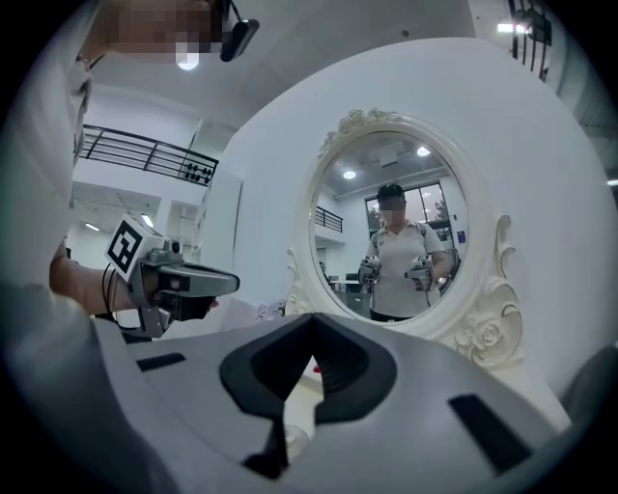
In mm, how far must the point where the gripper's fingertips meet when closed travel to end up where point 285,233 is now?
537

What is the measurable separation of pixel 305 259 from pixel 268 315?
270 millimetres

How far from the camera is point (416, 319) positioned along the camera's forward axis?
250 millimetres

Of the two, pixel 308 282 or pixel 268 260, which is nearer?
pixel 308 282

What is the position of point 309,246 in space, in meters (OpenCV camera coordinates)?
(-0.006, 0.009, 0.501)

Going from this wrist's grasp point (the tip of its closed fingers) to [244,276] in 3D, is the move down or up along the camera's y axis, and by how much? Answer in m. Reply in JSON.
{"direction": "down", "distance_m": 0.157}

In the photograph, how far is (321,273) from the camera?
473 mm

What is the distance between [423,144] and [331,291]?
0.499 m

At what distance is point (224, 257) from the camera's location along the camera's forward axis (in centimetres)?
101.8

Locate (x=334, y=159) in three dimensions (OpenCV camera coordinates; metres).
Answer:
(0.083, -0.303, 0.477)

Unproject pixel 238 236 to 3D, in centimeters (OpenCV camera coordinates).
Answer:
(-54.6, -5.3, 103.4)

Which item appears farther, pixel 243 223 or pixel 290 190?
pixel 243 223

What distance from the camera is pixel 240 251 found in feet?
3.187

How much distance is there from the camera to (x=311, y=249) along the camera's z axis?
1.646 ft

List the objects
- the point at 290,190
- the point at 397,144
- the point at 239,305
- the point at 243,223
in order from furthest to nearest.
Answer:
the point at 243,223 > the point at 239,305 > the point at 290,190 > the point at 397,144

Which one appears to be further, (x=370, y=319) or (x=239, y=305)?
(x=239, y=305)

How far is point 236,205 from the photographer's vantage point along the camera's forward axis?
3.728ft

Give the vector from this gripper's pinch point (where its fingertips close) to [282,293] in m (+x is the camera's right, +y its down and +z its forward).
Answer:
(-0.115, 0.157, 0.482)

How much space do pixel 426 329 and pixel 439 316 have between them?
3.6cm

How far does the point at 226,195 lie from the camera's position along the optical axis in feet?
3.550

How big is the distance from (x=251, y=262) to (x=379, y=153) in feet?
2.702

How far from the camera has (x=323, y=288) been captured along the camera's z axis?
438mm

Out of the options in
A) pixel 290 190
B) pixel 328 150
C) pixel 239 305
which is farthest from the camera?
pixel 239 305

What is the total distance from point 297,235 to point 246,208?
2.267 feet

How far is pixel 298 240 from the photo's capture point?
0.505 m

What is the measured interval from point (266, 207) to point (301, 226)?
14.79 inches

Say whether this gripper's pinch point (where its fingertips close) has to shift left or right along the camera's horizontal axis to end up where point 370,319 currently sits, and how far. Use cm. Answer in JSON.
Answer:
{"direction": "right", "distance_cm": 16.5}
